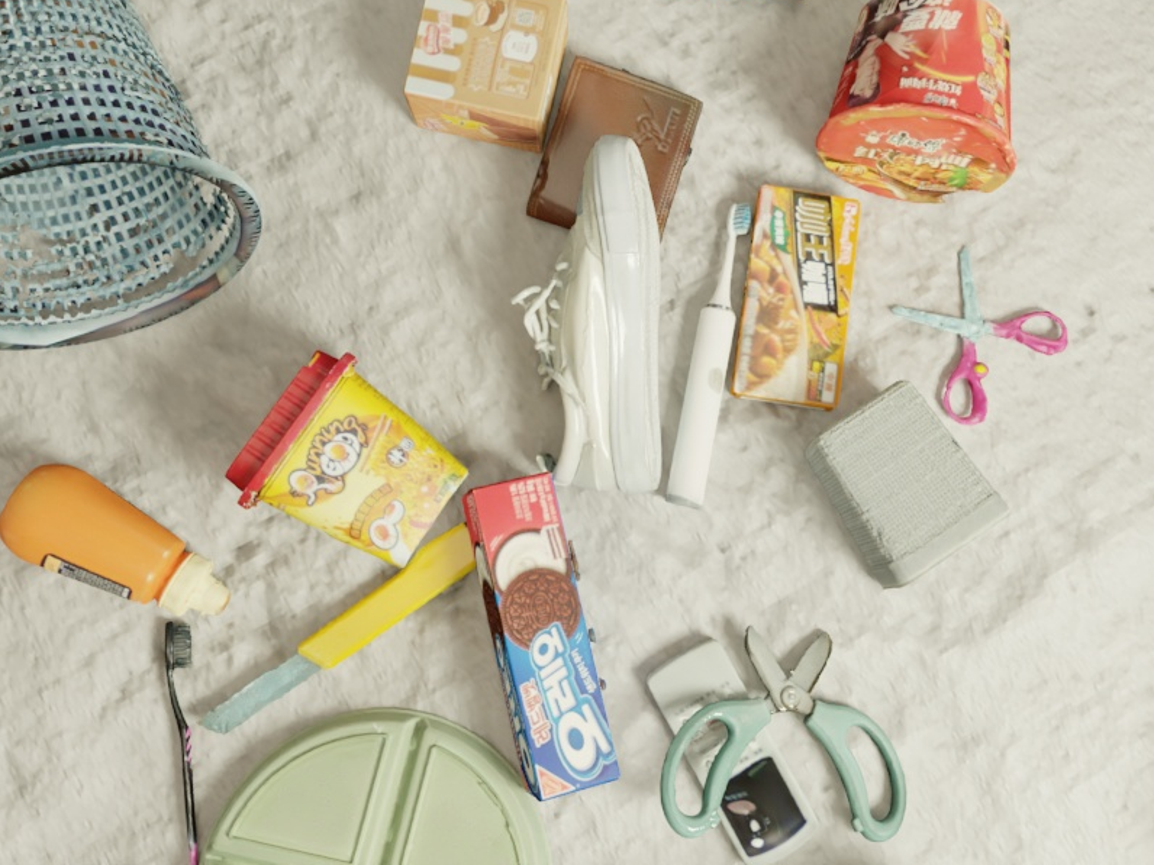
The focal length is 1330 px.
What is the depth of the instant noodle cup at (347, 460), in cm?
87.1
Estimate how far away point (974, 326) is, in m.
0.955
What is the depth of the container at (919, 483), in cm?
90.5
